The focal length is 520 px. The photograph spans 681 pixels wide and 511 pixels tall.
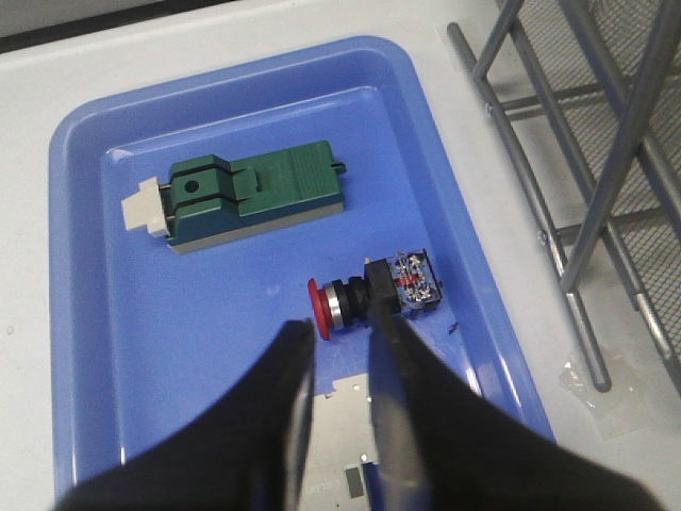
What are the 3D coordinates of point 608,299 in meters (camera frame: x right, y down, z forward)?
(0.166, 0.042, 0.327)

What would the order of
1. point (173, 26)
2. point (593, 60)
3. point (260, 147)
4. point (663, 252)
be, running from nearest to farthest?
1. point (593, 60)
2. point (663, 252)
3. point (260, 147)
4. point (173, 26)

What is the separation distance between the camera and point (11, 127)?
41.5cm

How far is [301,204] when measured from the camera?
336 mm

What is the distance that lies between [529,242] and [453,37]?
0.562 feet

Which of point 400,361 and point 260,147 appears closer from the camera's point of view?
point 400,361

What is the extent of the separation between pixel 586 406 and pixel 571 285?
7.0 centimetres

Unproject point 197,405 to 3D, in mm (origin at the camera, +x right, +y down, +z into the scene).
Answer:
(-88, 105, 320)

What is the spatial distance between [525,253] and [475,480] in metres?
0.299

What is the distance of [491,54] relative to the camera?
13.75 inches

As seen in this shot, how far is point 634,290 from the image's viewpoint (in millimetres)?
254

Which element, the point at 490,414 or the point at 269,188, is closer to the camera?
the point at 490,414

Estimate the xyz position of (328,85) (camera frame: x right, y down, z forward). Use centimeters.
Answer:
(-1.0, -11.0, 39.3)

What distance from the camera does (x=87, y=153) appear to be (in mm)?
379

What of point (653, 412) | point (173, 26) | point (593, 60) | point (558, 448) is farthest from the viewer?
point (173, 26)

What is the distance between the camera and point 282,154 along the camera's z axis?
347mm

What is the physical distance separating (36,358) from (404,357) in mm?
329

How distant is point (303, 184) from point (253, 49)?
0.496 feet

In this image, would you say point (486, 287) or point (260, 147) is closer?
point (486, 287)

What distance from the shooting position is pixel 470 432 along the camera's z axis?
7.2 centimetres

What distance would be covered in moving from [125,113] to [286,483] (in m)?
0.348

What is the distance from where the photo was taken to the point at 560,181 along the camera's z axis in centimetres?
35.5

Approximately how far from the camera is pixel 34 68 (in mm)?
436
